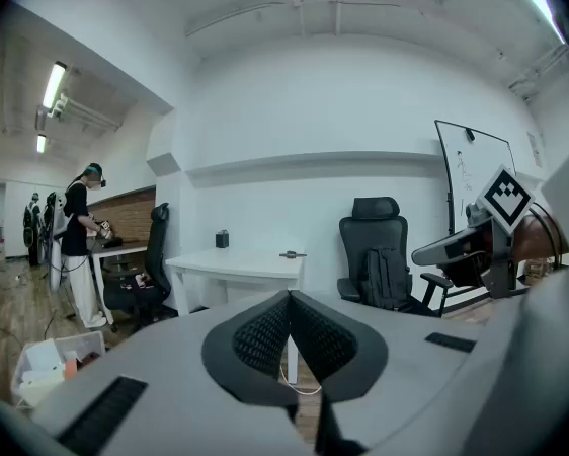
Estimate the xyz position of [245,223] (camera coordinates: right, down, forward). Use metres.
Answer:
(-0.366, -0.041, 1.412)

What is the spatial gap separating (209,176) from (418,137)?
2045 mm

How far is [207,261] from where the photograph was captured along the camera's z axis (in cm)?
88.9

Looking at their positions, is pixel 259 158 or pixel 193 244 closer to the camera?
pixel 259 158

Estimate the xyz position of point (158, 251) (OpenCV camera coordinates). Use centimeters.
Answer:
(-114.5, 23.2, 117.4)

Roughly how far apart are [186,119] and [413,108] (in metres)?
2.293

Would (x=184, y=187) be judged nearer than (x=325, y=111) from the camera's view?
No

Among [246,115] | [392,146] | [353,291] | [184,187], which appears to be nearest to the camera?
[353,291]

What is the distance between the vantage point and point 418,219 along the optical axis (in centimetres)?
111.4

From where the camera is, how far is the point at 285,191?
4.363ft

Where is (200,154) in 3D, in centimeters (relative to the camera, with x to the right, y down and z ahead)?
(-82.6, -71.0, 130.3)

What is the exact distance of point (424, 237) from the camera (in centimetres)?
110.7

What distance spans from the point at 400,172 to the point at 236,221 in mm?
1598

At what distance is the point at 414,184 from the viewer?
110.5 cm

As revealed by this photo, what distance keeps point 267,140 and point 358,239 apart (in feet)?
3.590

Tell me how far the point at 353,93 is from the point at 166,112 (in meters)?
1.937

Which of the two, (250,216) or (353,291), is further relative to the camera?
(250,216)

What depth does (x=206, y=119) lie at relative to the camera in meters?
1.288

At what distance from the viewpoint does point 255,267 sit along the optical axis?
80.4cm

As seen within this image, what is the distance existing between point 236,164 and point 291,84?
0.942 m

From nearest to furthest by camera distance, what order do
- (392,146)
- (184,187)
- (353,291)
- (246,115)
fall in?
1. (353,291)
2. (392,146)
3. (246,115)
4. (184,187)

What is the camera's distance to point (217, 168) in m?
1.359

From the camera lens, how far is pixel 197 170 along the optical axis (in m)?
1.360
